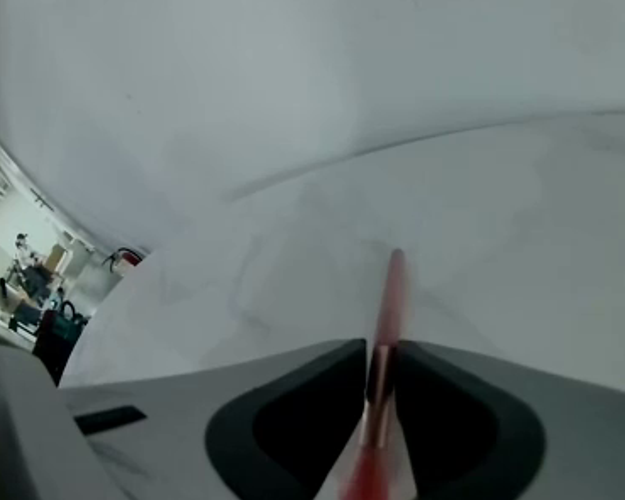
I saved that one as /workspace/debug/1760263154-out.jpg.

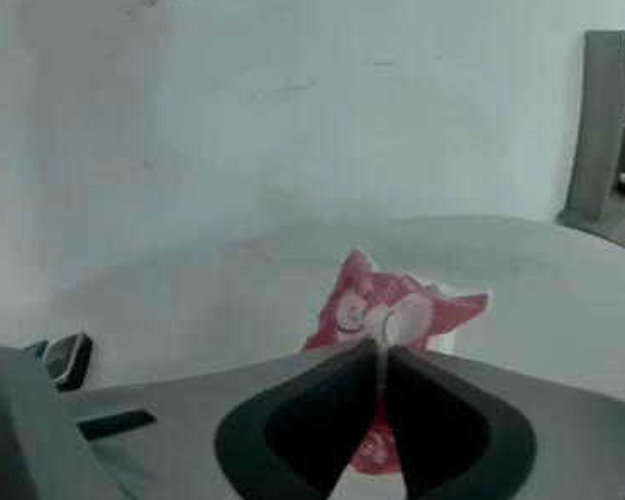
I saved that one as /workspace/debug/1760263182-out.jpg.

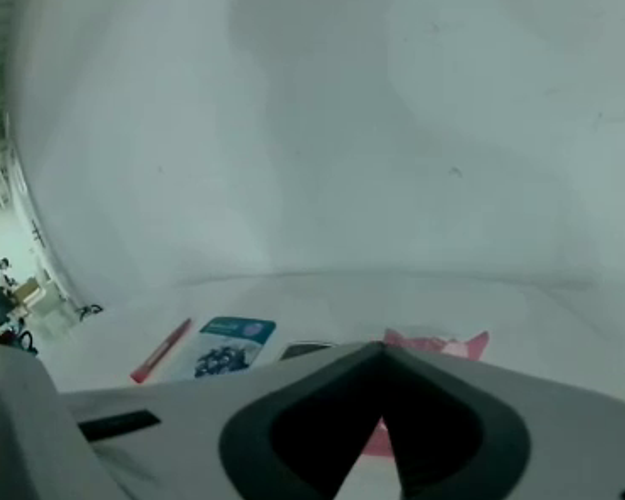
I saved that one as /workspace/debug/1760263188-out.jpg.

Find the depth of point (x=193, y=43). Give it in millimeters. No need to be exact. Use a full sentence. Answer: Along the camera's viewing axis, point (x=193, y=43) is 292 millimeters out.
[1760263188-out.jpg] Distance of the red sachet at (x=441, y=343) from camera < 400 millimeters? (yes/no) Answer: Yes
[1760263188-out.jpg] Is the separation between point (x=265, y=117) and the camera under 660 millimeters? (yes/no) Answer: Yes
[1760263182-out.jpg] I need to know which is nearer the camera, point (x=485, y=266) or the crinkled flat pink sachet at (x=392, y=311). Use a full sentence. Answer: Of point (x=485, y=266) and the crinkled flat pink sachet at (x=392, y=311), the shallower in depth is the crinkled flat pink sachet at (x=392, y=311).
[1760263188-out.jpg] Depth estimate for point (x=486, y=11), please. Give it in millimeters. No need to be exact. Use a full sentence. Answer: Point (x=486, y=11) lies at roughly 124 millimeters from the camera.
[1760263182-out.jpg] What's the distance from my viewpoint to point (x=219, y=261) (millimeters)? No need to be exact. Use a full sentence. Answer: Point (x=219, y=261) lies at roughly 323 millimeters from the camera.
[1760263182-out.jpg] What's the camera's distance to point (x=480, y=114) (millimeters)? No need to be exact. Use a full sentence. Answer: As far as I can tell, point (x=480, y=114) is 345 millimeters from the camera.
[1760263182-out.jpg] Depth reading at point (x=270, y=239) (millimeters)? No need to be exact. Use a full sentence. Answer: Measured from the camera, point (x=270, y=239) is 334 millimeters away.
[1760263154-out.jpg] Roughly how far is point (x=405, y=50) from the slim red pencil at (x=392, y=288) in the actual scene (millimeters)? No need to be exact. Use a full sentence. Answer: The actual distance between point (x=405, y=50) and the slim red pencil at (x=392, y=288) is close to 157 millimeters.
